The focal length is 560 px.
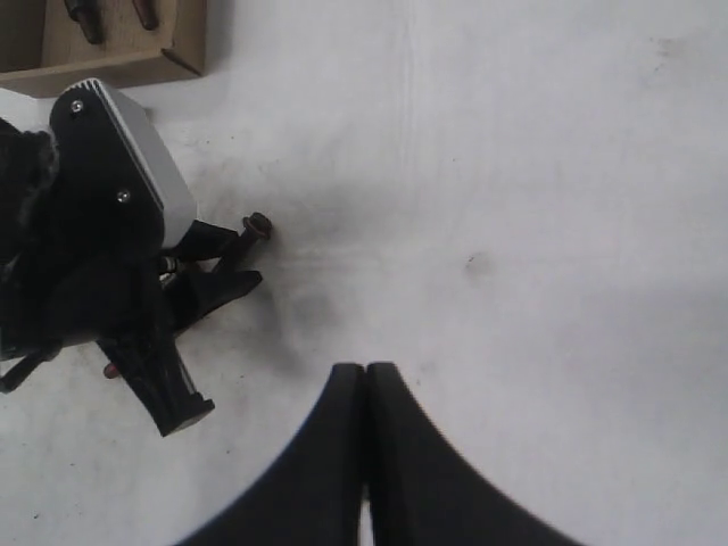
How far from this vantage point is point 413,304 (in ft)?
1.057

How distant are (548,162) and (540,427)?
0.466 feet

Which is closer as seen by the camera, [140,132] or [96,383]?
[140,132]

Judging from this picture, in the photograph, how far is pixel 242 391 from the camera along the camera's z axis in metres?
0.351

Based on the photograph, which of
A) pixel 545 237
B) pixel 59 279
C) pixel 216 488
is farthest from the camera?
pixel 216 488

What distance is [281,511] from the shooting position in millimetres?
66

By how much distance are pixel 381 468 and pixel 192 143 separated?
1.110 feet

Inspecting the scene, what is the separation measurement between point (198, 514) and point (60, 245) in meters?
0.223

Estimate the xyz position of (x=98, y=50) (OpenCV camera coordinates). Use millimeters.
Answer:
(-197, -145, 415)

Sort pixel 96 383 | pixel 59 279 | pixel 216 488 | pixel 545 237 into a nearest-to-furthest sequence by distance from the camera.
pixel 59 279 < pixel 545 237 < pixel 216 488 < pixel 96 383

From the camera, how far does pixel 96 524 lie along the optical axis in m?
0.373

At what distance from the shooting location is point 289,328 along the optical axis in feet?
1.133

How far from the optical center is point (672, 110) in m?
0.291

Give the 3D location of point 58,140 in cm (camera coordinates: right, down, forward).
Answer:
(-11.4, -3.9, 20.9)

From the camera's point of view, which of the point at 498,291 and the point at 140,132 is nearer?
the point at 140,132

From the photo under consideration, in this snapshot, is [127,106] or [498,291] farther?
[498,291]

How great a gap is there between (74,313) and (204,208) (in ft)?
0.561

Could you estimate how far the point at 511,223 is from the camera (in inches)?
12.21

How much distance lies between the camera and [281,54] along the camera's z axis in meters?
0.368

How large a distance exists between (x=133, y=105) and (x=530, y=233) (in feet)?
0.678

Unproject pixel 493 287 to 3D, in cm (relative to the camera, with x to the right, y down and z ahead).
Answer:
(7.1, 2.3, 30.9)

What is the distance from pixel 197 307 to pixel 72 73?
0.211m

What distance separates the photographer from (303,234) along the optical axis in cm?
35.0
